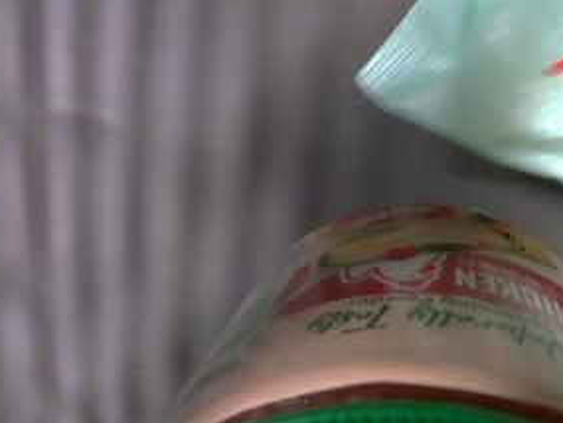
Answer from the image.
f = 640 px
[INFO] d_depth(pixel (243, 68), pixel (518, 48)): 4.0 centimetres
[INFO] front-most of pixel (2, 206), pixel (147, 14): pixel (147, 14)
[INFO] pixel (429, 149) distance from viewpoint: 12.1 centimetres
[INFO] Euclidean pixel (429, 149)–pixel (147, 14): 5.9 centimetres
